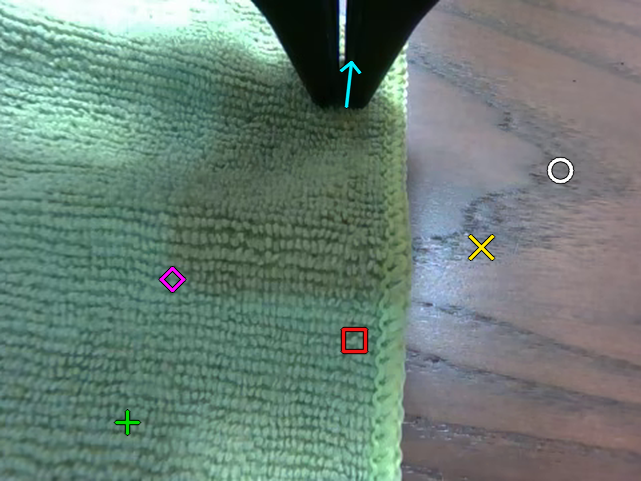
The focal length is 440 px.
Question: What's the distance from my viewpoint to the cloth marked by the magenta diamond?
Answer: 2.9 inches

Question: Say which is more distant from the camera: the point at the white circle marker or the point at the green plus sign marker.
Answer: The point at the white circle marker

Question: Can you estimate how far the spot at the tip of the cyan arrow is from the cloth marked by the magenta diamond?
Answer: 1.9 inches

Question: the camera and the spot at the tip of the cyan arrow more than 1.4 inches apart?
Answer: Yes

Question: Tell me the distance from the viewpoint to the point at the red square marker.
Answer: 2.9 inches

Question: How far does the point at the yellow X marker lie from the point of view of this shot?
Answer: 3.3 inches

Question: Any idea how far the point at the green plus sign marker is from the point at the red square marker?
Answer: 1.4 inches

